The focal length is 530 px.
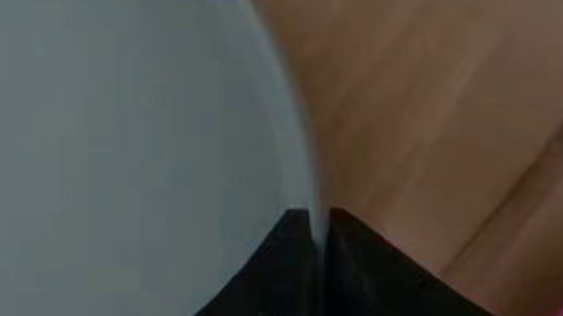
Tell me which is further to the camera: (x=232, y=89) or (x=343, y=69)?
(x=343, y=69)

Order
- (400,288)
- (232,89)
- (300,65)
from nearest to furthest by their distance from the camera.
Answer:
(400,288)
(232,89)
(300,65)

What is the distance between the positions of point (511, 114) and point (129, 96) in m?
0.102

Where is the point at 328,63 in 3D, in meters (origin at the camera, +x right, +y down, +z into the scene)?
(0.014, -0.028, 0.158)

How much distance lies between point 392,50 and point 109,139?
0.082 m

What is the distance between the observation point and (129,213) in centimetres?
13.1

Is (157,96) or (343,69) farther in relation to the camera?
(343,69)

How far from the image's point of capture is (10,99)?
13.5 centimetres

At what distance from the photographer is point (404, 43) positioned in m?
0.151

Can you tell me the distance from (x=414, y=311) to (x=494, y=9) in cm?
10.6

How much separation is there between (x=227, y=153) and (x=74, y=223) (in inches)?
1.93

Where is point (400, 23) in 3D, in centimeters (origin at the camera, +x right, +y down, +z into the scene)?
(3.4, -3.8, 15.1)

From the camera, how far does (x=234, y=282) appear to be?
0.244ft

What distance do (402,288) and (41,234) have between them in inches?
4.13

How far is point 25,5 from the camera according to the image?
127 millimetres

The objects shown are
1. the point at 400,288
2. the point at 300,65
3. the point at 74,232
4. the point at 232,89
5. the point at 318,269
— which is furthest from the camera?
the point at 300,65

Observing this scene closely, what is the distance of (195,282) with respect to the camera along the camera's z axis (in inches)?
4.97

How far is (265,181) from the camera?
0.114 meters

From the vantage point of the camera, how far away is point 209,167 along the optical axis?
120 millimetres

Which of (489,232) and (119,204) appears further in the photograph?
(489,232)

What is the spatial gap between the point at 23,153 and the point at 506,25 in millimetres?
133

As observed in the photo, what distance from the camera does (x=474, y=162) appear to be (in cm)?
15.1

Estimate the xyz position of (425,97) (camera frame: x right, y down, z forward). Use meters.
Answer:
(0.041, -0.017, 0.152)
